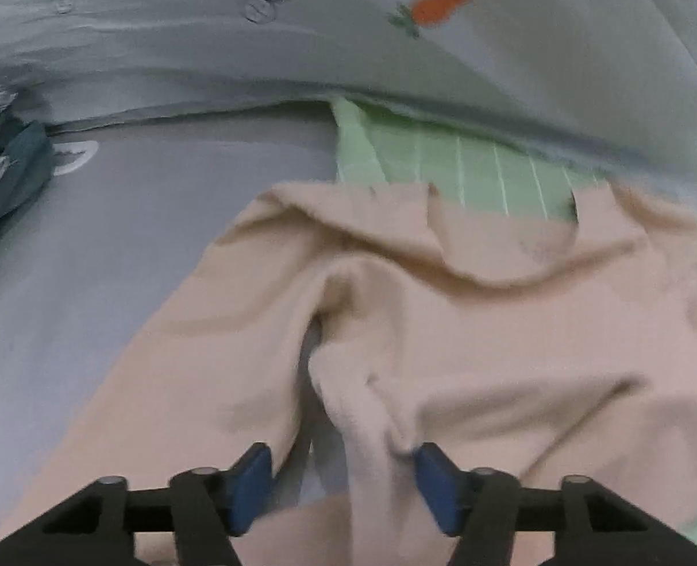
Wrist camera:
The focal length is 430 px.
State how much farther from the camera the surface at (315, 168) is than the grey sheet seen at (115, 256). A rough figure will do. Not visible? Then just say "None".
approximately 63 mm

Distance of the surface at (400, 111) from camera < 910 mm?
yes

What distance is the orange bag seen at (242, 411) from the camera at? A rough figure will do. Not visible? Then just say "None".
None

